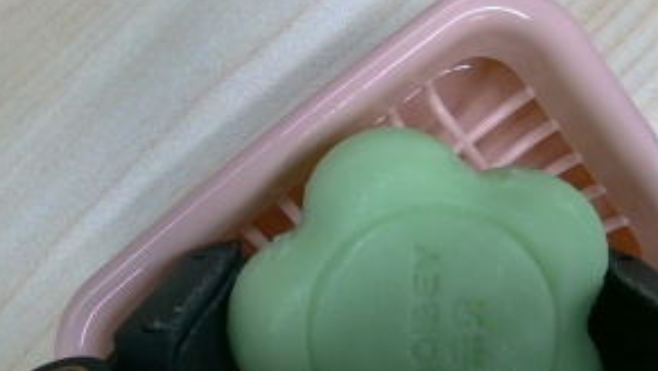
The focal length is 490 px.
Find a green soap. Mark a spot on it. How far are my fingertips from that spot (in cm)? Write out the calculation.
Where the fingertips would meet: pixel (403, 274), depth ≈ 11.4 cm
Green soap: pixel (410, 308), depth ≈ 6.7 cm
Ahead = object depth − fingertip depth = 6.7 − 11.4 = -4.7 cm
Right of the fingertips ≈ -0.3 cm
Down from the fingertips ≈ 0.2 cm
Straight-line distance = √(ahead² + right² + down²) = √((-4.7)² + (-0.3)² + 0.2²) = 4.7 cm
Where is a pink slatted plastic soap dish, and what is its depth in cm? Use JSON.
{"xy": [489, 78], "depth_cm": 11.3}
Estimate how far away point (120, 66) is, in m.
0.120
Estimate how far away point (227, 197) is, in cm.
9.2
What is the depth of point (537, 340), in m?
0.069
